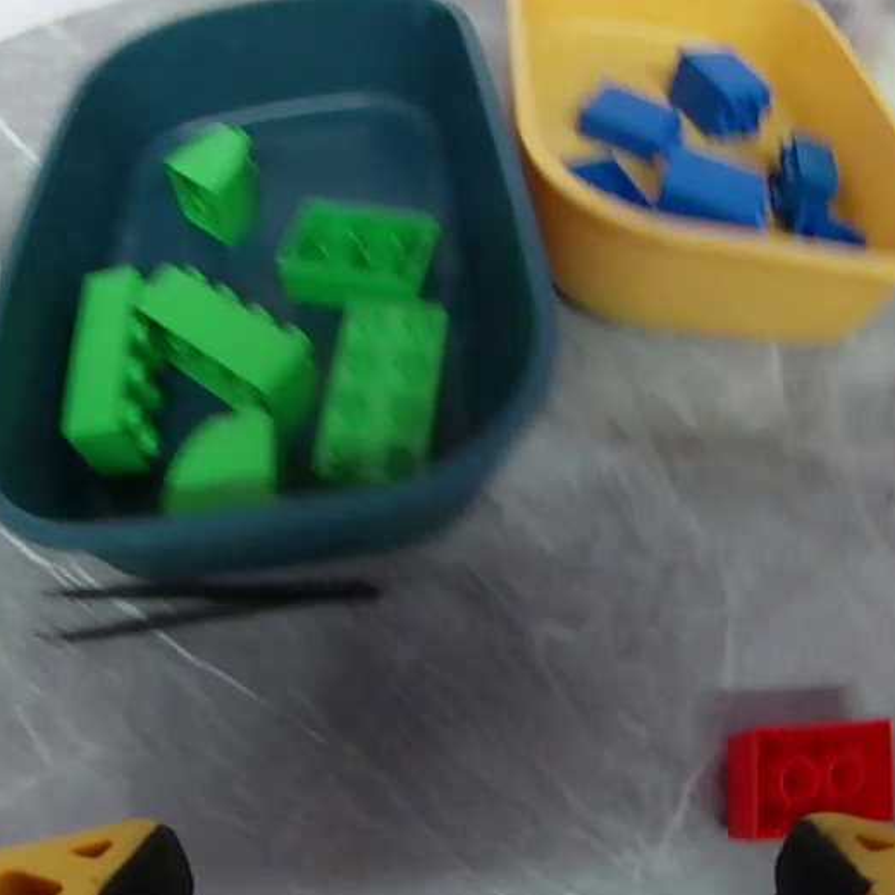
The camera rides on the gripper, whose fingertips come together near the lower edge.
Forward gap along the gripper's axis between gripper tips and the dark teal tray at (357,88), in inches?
11.1 in
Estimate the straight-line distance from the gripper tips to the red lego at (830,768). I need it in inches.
5.1 in
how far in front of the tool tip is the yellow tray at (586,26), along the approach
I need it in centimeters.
35.2 cm
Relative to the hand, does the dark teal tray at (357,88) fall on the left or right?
left
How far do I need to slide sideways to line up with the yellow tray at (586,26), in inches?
2.1 in to the right
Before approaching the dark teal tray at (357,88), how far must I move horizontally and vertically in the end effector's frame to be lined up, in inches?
2.4 in to the left / 4.9 in up
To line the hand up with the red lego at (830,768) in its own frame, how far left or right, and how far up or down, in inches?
3.7 in to the right / 2.4 in down
